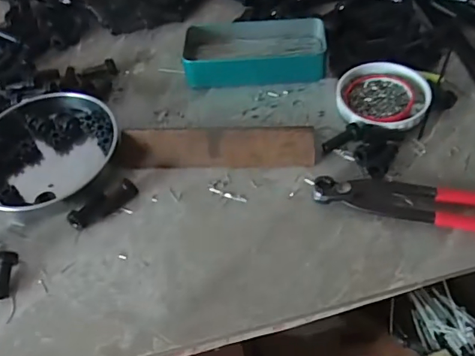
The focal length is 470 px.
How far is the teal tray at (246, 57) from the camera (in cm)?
52.6
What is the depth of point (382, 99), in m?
0.473
